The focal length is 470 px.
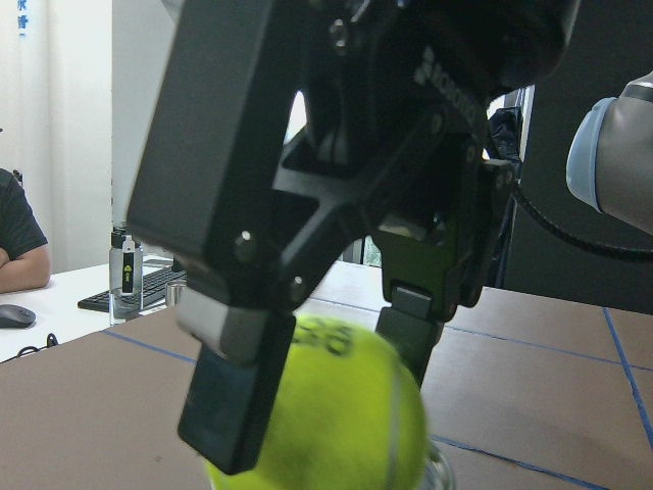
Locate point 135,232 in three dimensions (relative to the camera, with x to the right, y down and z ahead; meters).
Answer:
(-0.048, -0.004, 0.118)

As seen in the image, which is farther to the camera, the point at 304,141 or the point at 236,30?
the point at 304,141

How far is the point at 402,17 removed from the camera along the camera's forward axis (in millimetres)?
123

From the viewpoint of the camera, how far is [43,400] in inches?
22.15

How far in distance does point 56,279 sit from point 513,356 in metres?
1.249

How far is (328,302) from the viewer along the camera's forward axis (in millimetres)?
1044

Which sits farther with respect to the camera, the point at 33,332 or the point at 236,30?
the point at 33,332

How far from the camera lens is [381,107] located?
0.434ft

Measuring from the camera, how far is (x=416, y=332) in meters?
0.233

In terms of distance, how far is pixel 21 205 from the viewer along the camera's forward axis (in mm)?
1282

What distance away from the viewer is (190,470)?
1.514 feet

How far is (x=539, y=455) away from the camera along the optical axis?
530 millimetres

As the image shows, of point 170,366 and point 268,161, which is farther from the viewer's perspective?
point 170,366

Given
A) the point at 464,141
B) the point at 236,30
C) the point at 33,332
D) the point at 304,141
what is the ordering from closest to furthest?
1. the point at 236,30
2. the point at 304,141
3. the point at 464,141
4. the point at 33,332

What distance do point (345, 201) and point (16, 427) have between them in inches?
21.56

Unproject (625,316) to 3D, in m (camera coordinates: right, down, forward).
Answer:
(0.695, 0.161, 1.100)

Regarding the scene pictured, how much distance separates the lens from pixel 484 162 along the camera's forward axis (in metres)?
0.203

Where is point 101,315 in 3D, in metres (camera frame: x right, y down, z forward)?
(-0.530, 0.160, 1.116)

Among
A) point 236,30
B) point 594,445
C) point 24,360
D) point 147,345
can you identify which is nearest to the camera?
point 236,30

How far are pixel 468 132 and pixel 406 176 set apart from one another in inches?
1.73

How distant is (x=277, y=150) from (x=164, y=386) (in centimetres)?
58.3

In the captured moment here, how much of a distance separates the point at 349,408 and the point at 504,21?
135 mm

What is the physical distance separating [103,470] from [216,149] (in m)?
0.459
